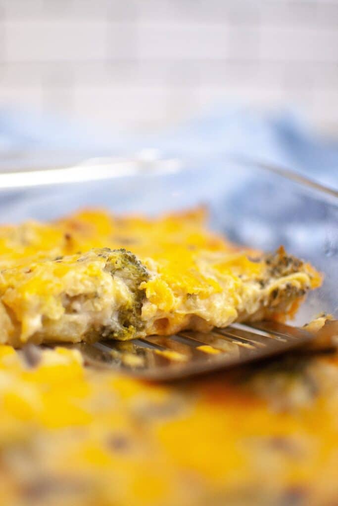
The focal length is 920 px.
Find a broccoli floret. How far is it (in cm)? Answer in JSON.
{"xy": [133, 284], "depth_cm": 34.8}
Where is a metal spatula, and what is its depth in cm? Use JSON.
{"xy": [193, 350], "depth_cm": 33.1}
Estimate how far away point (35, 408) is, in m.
0.27
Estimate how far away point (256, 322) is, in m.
0.37
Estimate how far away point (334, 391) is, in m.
0.29
